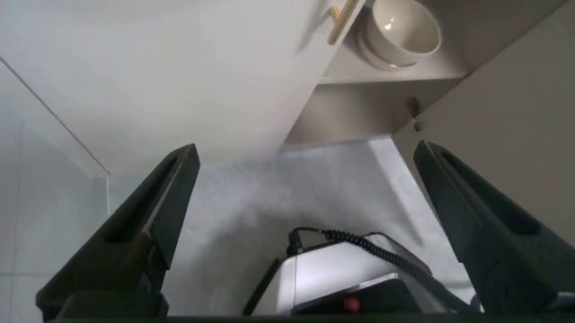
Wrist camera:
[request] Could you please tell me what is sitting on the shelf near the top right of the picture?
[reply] It is a cream-coloured bowl that appears to be resting on a dish.
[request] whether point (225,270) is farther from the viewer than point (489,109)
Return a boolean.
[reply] True
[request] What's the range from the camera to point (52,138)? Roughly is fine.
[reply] 461 millimetres
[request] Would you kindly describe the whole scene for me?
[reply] The view looks down between two dark gripper fingers at a pale cabinet that stands open, with a cream bowl on its shelf. Below it is a grey floor, and a white and black device with a coiled black cable is at the bottom of the view.
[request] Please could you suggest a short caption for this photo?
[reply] Gripper view of an open cabinet
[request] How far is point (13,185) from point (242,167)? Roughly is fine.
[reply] 538 millimetres
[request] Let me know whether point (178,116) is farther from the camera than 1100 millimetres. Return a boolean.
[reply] False
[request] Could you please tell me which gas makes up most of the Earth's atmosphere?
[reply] Nitrogen
